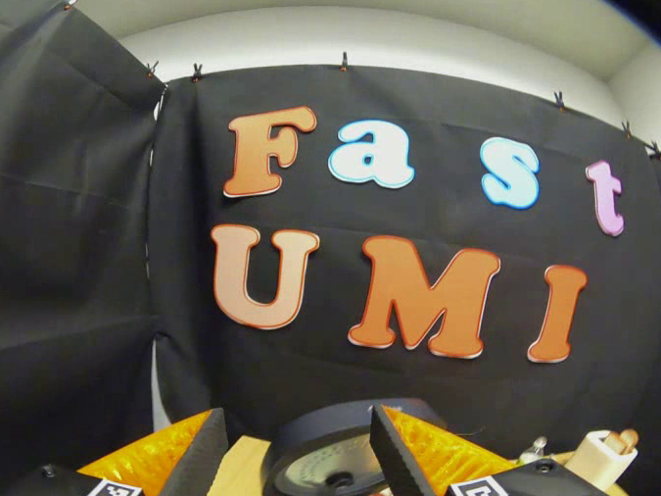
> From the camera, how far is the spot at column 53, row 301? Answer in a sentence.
In this image, the depth of the spot at column 53, row 301 is roughly 503 mm.
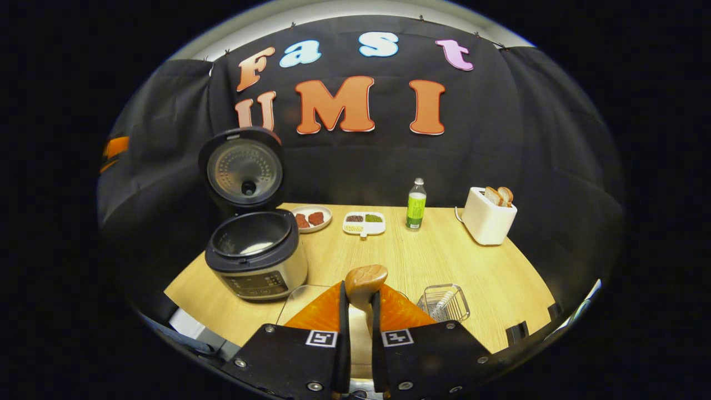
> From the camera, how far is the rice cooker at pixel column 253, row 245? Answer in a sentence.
In this image, the depth of the rice cooker at pixel column 253, row 245 is roughly 423 mm.
